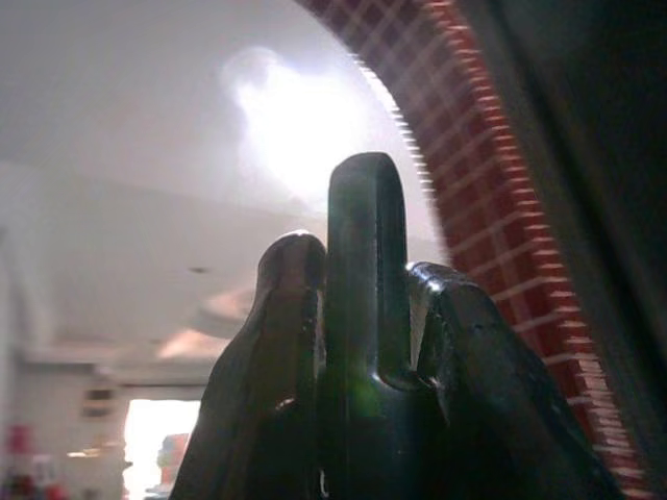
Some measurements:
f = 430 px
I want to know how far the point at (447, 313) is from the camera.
7.5 cm
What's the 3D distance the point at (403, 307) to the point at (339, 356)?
1.9 cm
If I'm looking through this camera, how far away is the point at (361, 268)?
8.7 cm
